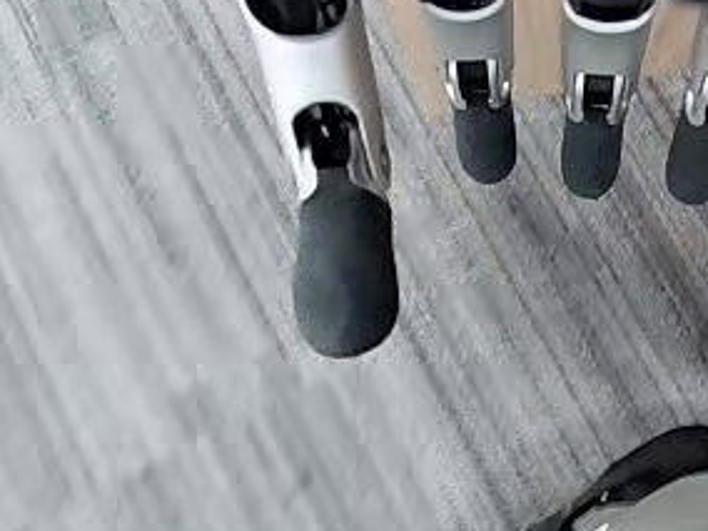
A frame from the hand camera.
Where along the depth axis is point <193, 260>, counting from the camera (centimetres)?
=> 69.7
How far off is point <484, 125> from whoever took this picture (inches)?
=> 7.3
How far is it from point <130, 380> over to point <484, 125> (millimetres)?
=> 551
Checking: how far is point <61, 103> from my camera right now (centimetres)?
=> 76.6
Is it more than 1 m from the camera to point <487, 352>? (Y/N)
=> N.
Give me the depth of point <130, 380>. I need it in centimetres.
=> 68.1
